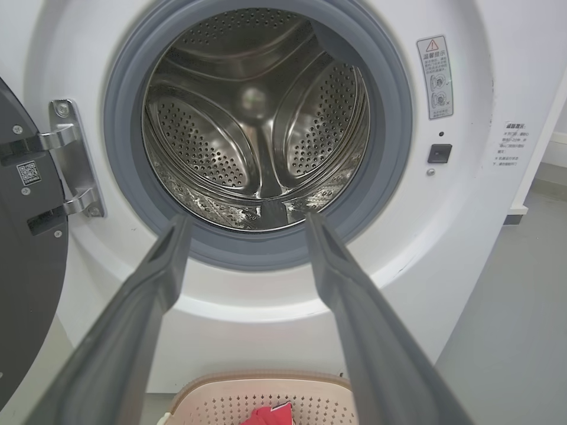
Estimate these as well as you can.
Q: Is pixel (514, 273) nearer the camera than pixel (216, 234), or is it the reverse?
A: pixel (216, 234)
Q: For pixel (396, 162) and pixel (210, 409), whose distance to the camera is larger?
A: pixel (210, 409)
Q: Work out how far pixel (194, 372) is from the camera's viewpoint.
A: 19.3 inches
